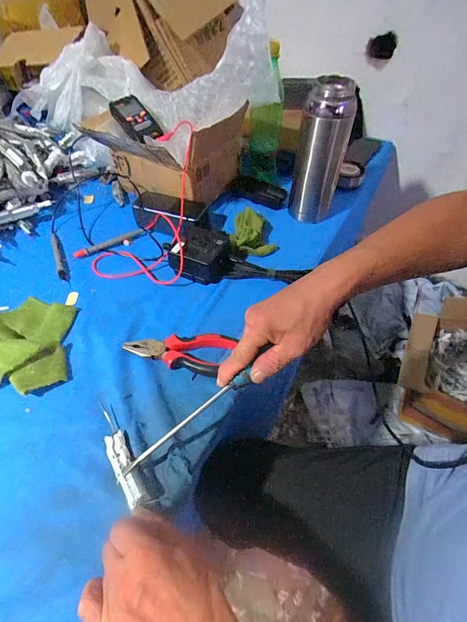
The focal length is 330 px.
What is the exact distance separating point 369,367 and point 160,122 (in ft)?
2.97

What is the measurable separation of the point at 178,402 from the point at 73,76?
70.5 centimetres

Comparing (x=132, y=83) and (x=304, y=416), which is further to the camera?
(x=304, y=416)

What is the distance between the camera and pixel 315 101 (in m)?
0.48

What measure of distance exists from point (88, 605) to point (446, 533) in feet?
1.10

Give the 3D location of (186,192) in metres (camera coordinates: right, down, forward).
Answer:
(-0.082, -0.209, 0.584)

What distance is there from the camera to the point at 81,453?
0.37 metres

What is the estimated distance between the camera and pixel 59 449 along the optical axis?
0.37 meters

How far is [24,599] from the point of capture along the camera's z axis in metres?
0.29

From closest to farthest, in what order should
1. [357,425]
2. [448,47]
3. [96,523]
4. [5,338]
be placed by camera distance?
[96,523], [5,338], [448,47], [357,425]

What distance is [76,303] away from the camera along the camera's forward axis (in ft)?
1.65

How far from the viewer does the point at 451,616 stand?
28.9cm

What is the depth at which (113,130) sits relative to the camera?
2.066 feet

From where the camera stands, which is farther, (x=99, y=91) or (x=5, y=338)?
(x=99, y=91)

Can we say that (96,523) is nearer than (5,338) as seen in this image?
Yes

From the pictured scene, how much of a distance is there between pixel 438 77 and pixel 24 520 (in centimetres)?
110.0

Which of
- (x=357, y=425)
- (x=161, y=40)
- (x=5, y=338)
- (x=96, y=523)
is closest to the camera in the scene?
(x=96, y=523)

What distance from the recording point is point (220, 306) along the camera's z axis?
0.51 meters

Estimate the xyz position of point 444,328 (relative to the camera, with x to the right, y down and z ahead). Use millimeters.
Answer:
(637, 53, 1002)

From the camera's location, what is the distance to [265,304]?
333 mm

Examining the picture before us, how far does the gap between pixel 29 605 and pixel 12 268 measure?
458 mm

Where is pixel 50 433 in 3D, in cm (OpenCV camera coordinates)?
(-21.0, 14.0, 38.1)

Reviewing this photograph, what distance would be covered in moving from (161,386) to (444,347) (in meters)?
0.90
